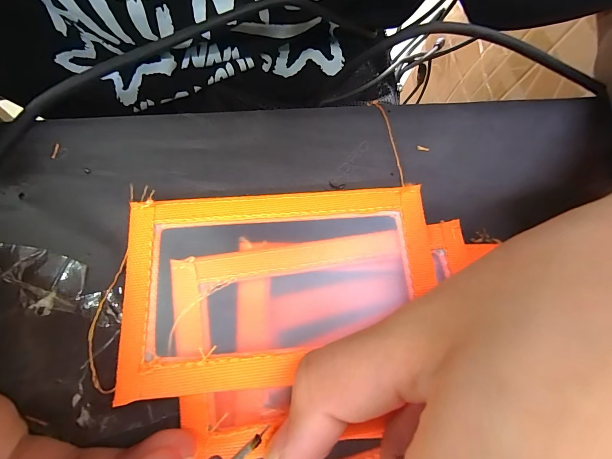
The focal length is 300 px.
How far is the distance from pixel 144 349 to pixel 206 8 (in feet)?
0.68

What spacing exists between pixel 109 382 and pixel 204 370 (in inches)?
1.34

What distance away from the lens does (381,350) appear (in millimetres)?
69

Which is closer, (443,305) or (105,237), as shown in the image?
(443,305)

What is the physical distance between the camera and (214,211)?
10.5 centimetres

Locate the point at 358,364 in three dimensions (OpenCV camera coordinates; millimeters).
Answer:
(12, 32, 70)

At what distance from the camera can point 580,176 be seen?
0.14 m

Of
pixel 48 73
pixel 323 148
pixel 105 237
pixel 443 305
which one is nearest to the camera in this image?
pixel 443 305

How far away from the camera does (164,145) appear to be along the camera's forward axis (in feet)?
0.41

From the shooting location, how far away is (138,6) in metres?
0.18

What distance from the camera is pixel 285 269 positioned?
0.340 feet

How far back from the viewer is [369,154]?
0.444 feet

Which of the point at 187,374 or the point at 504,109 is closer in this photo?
the point at 187,374

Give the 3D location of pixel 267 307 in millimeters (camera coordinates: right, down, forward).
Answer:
(-13, 27, 103)

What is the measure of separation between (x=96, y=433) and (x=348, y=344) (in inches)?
3.27

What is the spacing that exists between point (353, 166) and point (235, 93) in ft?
0.58

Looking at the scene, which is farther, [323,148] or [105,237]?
[323,148]

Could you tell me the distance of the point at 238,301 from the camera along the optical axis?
0.10m

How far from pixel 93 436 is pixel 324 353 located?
7.7 cm

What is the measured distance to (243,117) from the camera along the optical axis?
5.32 inches

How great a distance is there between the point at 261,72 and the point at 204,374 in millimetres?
259

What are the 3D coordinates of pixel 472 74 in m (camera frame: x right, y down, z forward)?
(0.280, -0.262, 0.523)

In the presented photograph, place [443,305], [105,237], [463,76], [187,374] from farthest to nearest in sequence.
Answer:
[463,76] > [105,237] > [187,374] > [443,305]
